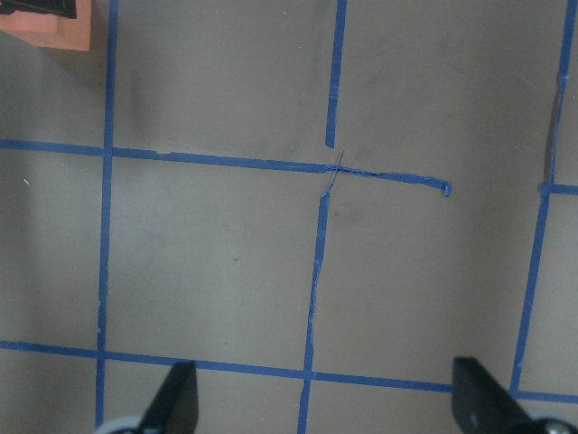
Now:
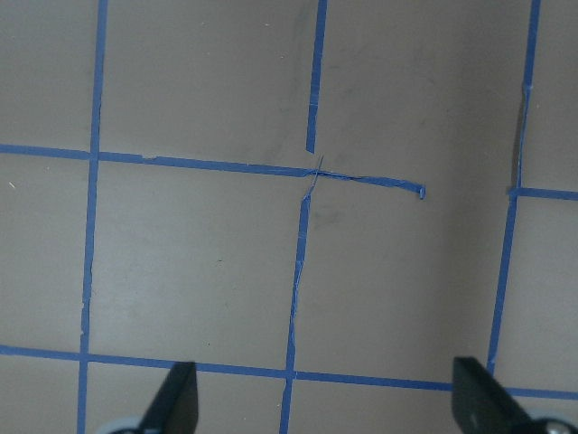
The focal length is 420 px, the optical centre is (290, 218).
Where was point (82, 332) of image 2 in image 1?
[99, 330]
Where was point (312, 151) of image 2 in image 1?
[331, 146]
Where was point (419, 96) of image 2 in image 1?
[446, 87]
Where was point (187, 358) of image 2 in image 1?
[203, 357]
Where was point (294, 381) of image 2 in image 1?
[313, 381]
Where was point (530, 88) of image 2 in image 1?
[566, 77]
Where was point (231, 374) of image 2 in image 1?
[248, 374]
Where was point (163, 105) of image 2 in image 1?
[178, 99]
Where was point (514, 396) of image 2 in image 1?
[541, 401]
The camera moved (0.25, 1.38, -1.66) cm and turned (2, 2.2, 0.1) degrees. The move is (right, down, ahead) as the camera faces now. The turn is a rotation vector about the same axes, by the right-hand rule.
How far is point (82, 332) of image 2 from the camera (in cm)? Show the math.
Same point in image 1: (99, 330)
Lens distortion: small
Without the rotation = (99, 330) rotated by (-2, -2.2, -0.1) degrees = (77, 348)
Disparity in y = 348 - 332 = 16 px
Pixels from centre = 348 - 218 = 130 px
Depth = (focal length * move down - pixels from centre * move ahead) / disparity = (420 * 1.38 - 130 * (-1.66)) / 16 = (579.6 - (-215.8)) / 16 = 795.4 / 16 = 49.7 cm
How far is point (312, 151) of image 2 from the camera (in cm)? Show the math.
Same point in image 1: (331, 146)
Lens distortion: small
Without the rotation = (331, 146) rotated by (-2, -2.2, -0.1) degrees = (314, 161)
Disparity in y = 161 - 151 = 10 px
Pixels from centre = 161 - 218 = -57 px
Depth = (focal length * move down - pixels from centre * move ahead) / disparity = (420 * 1.38 - (-57) * (-1.66)) / 10 = (579.6 - 94.62) / 10 = 484.98 / 10 = 48.5 cm
